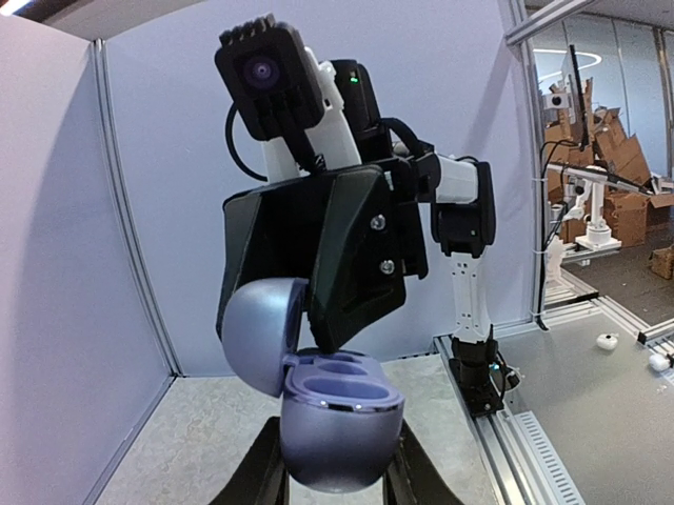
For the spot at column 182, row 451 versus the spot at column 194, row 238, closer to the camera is the spot at column 182, row 451.
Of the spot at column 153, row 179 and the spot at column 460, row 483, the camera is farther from the spot at column 153, row 179.
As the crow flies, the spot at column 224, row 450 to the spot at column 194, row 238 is 50.0 cm.
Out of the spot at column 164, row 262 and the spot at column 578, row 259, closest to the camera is the spot at column 164, row 262.
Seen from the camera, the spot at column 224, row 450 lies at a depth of 60.4 cm.
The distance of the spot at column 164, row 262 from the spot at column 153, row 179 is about 21.6 cm.
